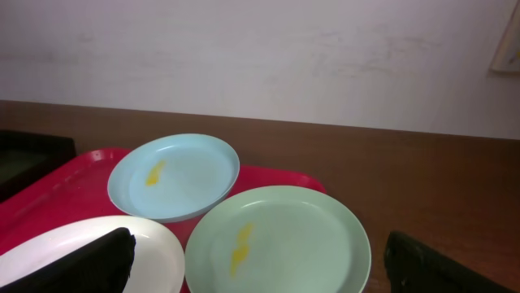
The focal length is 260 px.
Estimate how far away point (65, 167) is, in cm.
41.5
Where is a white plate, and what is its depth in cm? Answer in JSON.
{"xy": [158, 267], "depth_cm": 27.3}
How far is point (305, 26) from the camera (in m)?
0.535
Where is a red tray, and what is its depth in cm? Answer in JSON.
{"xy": [66, 198], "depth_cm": 37.4}
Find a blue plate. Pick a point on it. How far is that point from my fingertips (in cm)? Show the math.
Where the fingertips would meet: at (257, 242), depth ≈ 9.5 cm
Blue plate: at (172, 179), depth ≈ 40.0 cm
Ahead = object depth - fingertip depth = 40.0 - 9.5 = 30.5 cm
Right of the fingertips ≈ -12.9 cm
Down from the fingertips ≈ 1.7 cm
Distance = √(ahead² + right² + down²) = √(30.5² + (-12.9)² + 1.7²) = 33.2 cm
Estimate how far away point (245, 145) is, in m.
0.528
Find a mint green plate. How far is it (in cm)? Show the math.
Location: (279, 241)
Opposite edges: (189, 239), (367, 239)
Apparent size = 367 - 189 = 178 px
Physical size ≈ 18.5 cm
Distance = focal length · physical size / apparent size = 260 · 18.5 / 178 = 27.0 cm
